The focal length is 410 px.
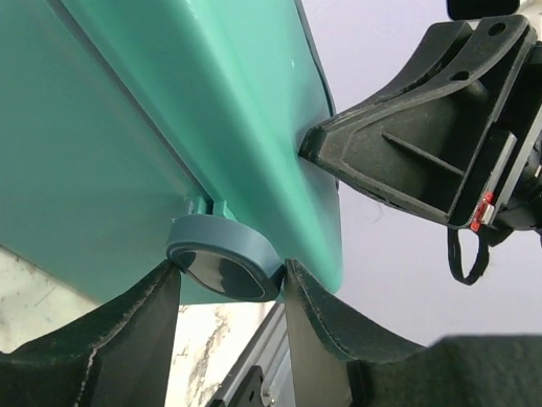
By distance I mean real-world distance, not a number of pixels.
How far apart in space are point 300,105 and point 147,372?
13.0 cm

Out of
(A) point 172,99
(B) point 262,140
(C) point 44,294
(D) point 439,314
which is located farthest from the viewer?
(D) point 439,314

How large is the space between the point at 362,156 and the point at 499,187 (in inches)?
2.83

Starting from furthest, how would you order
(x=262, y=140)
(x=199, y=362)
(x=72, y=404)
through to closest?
1. (x=199, y=362)
2. (x=262, y=140)
3. (x=72, y=404)

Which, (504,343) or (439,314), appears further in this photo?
(439,314)

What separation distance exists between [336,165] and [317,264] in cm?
4.7

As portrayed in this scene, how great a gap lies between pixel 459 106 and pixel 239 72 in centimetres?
12.8

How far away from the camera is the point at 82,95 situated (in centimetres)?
10.7

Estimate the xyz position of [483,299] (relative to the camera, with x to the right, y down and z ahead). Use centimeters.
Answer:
(31.1, 14.1, 60.8)

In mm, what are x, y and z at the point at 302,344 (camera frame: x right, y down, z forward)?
(7, 33, 96)

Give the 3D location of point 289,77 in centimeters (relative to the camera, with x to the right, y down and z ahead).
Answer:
(0.7, -5.2, 17.1)

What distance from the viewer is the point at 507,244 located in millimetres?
588

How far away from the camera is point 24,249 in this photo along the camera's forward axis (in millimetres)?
192

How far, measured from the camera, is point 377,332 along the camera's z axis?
0.082 meters

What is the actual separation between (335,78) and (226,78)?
529 mm

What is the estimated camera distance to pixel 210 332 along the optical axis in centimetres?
39.5

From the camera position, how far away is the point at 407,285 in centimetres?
63.2

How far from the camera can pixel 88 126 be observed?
4.60 inches

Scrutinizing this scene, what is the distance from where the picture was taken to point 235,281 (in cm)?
15.0

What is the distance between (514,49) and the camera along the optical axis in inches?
7.57

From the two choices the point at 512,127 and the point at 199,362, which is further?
the point at 199,362

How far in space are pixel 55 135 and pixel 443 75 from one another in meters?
0.166

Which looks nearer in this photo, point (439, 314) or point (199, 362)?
point (199, 362)
